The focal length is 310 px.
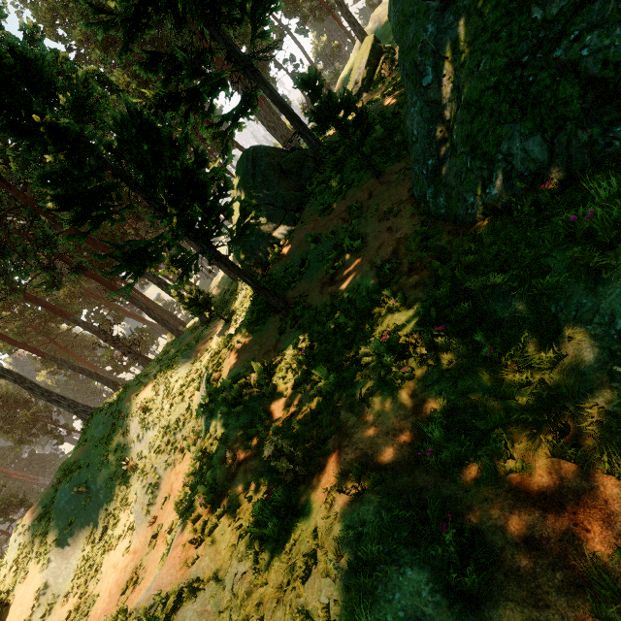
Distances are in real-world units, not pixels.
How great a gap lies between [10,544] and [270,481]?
26.4 m

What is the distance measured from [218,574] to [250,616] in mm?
1263

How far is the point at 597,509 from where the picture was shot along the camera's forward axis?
245 cm

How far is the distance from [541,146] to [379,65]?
72.6 feet

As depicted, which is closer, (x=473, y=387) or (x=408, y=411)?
(x=473, y=387)

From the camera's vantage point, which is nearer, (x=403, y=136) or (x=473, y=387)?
(x=473, y=387)

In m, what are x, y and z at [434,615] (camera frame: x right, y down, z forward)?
(0.98, 2.42, 2.46)

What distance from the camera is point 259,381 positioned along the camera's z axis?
7359mm

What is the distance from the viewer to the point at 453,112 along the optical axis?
6105 millimetres

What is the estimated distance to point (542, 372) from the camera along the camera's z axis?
3254 millimetres

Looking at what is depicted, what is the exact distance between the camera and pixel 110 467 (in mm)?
18422

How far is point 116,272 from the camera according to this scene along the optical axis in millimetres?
7875

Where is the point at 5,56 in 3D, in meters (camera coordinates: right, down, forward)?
(-6.03, -5.01, 6.14)

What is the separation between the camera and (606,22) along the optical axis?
135 inches

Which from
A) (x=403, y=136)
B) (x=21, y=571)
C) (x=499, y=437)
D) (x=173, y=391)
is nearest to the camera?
(x=499, y=437)

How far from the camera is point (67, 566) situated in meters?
16.3

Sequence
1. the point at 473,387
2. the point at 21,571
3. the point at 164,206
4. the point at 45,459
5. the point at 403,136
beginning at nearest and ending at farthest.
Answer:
1. the point at 473,387
2. the point at 164,206
3. the point at 403,136
4. the point at 21,571
5. the point at 45,459

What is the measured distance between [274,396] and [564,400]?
5533 millimetres

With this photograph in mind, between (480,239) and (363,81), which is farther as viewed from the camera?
(363,81)

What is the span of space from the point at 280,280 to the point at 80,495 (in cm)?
1894

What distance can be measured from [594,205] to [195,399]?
47.3ft

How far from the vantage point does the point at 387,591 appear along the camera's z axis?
2701 millimetres

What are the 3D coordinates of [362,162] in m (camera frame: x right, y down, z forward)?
(1.83, -5.22, 10.96)
